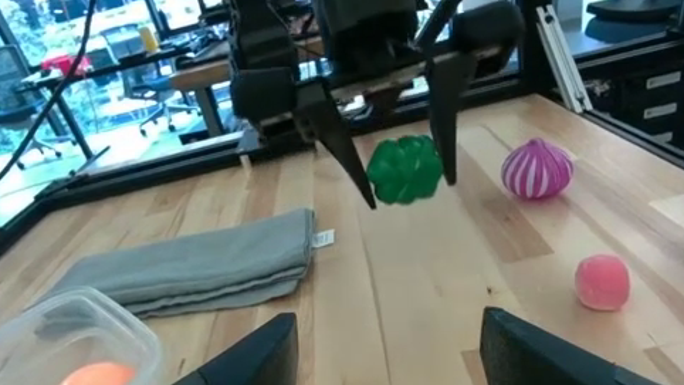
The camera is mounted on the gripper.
Prompt: Pulling the orange ball near 98,380 to centre it in the picture: is the trailing edge its right or left side? Format: JSON
Response: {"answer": "left"}

Prompt: If the grey cloth near 233,267 gets towed away from the middle of the image, which side goes first, left or right? Format: JSON
Response: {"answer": "left"}

Prompt: Compared with panning right, does panning the camera left carry less or more chance of the orange ball near 98,380 blocking the middle of the view? Format: JSON
Response: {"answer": "more"}

